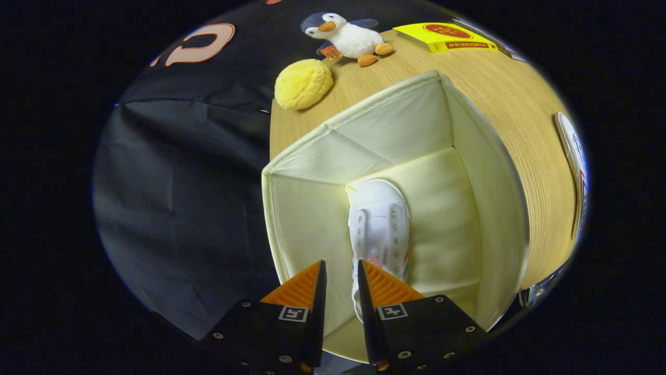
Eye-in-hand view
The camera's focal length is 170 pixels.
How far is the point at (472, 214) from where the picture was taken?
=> around 17.4 centimeters
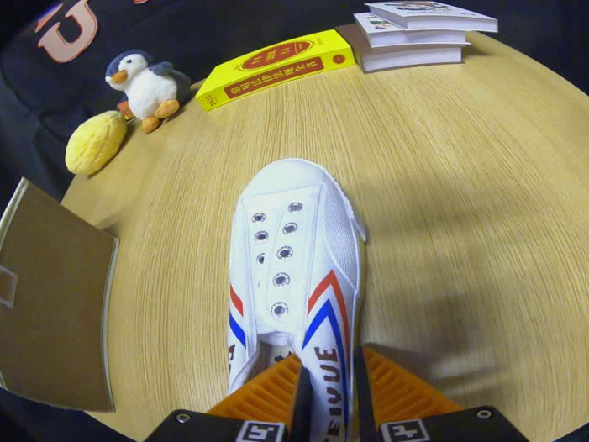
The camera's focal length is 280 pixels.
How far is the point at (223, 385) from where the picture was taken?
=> around 16.7 centimeters
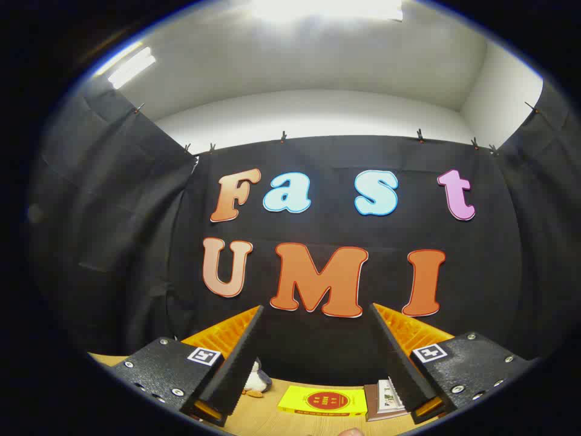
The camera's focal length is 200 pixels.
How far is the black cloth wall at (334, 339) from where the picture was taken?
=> around 57.8 centimeters
